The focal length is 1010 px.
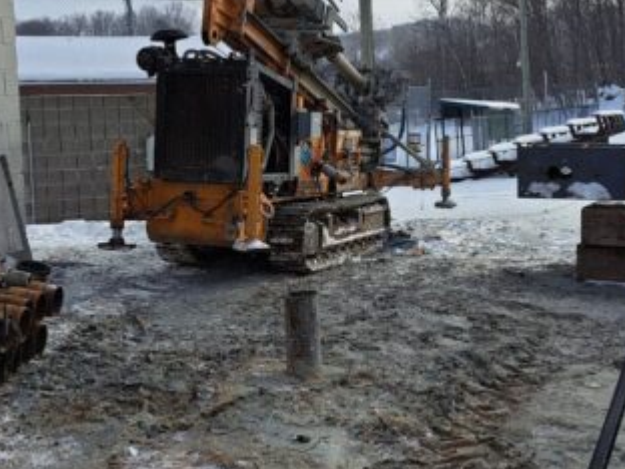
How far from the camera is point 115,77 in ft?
54.8

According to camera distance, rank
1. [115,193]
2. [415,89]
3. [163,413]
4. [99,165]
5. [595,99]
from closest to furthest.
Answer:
1. [163,413]
2. [115,193]
3. [99,165]
4. [415,89]
5. [595,99]

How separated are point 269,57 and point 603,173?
12.3ft

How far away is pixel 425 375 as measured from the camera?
6692 millimetres

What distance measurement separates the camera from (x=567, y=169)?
9.81m

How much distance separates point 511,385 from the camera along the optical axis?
21.3ft

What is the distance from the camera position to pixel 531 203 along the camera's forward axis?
15.9m

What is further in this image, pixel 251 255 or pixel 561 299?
pixel 251 255

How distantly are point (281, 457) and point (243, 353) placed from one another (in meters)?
2.28

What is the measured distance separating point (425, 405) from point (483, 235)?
24.0ft

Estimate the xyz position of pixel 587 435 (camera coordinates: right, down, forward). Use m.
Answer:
(1.50, 1.10, 5.45)

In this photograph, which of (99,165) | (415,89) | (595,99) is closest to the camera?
(99,165)

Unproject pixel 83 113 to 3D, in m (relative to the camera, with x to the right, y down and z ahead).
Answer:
(-3.49, -1.89, 15.84)

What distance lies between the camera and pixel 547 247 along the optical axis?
11829 millimetres

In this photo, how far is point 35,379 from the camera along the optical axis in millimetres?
6831

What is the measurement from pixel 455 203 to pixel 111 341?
9.60 meters

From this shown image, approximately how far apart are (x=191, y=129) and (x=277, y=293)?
188 cm

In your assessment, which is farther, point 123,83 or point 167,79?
point 123,83

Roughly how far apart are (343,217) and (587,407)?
20.6 feet

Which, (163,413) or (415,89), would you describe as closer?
(163,413)

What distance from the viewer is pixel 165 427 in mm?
5773

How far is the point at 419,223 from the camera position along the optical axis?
1466 centimetres

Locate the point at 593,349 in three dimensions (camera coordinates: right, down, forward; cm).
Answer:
(206, 84, 727)
